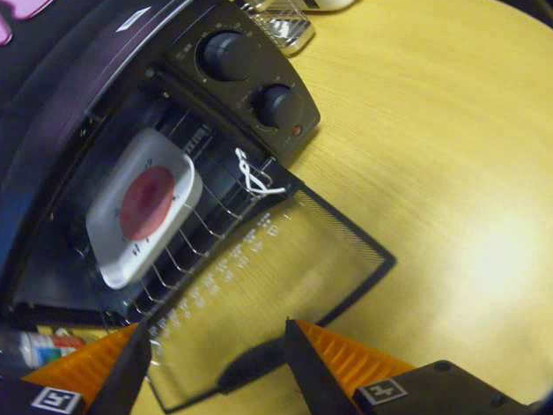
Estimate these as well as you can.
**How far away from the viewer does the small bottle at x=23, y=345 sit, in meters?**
0.214 meters or so.

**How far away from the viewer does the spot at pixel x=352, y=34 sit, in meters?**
0.313 meters or so.

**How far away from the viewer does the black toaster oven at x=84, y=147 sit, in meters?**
0.125 meters or so.

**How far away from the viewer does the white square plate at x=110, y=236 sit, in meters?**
0.263 meters or so.

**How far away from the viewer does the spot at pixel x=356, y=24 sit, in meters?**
0.316 meters or so.

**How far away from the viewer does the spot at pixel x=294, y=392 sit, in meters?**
0.206 meters or so.

